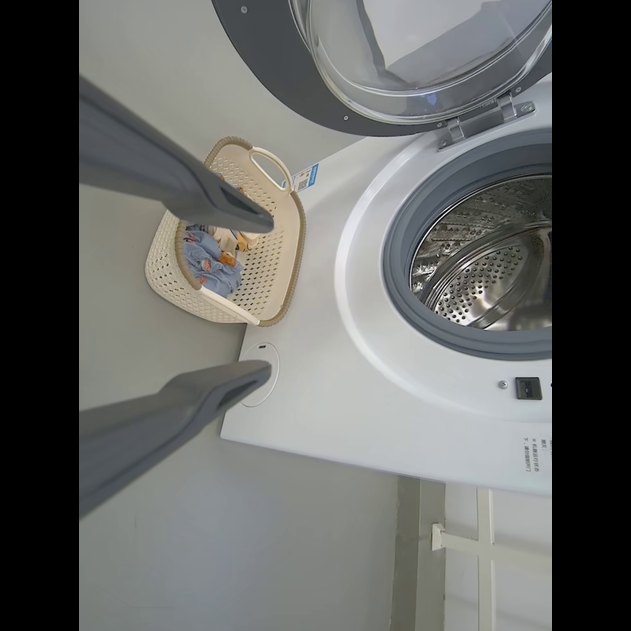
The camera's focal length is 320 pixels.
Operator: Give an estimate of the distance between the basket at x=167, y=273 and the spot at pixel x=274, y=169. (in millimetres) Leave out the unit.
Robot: 270
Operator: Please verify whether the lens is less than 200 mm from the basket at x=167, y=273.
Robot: No
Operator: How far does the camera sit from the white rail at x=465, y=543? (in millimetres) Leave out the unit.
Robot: 951
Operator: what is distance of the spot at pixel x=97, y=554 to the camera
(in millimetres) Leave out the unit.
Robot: 403
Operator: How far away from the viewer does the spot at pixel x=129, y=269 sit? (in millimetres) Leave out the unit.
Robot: 467
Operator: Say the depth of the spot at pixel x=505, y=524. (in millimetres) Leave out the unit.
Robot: 932
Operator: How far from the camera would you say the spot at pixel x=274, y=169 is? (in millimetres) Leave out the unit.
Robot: 556
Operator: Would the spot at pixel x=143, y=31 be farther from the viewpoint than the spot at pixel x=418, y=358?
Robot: Yes
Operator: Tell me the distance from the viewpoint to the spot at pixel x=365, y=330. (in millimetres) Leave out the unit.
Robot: 458
